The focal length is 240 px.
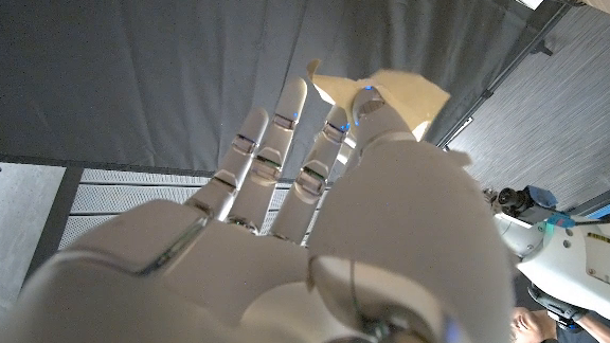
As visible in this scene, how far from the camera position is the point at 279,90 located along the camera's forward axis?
72.2 centimetres

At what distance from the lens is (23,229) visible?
104.0cm

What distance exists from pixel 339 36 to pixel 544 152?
1793 millimetres

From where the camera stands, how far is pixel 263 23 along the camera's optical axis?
0.585 m

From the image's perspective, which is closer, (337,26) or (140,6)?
(140,6)

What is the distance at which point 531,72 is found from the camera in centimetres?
168.9

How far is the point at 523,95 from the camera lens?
1715 millimetres

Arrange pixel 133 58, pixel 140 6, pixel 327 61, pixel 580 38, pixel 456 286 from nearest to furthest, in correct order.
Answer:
pixel 456 286, pixel 140 6, pixel 133 58, pixel 327 61, pixel 580 38

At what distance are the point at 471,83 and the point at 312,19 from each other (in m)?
0.677

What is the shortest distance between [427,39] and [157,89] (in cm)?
79.7

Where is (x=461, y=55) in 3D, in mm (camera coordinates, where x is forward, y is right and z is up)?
(816, 526, 359)

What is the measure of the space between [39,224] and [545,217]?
6.022 feet

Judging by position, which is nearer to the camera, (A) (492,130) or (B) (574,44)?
(B) (574,44)

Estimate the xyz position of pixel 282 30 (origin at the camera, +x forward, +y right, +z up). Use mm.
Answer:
(605, -58, 327)

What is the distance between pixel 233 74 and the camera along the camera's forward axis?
2.140 feet

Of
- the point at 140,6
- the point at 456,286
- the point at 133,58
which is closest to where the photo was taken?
the point at 456,286

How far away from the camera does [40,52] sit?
522mm

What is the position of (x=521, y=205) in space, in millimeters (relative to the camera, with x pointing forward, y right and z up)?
(254, 231, -35)

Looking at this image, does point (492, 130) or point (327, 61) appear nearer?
point (327, 61)

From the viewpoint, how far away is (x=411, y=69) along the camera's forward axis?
0.801 metres

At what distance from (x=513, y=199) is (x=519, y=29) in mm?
844

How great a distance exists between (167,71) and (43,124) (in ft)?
1.238

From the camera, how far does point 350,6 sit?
2.022 feet
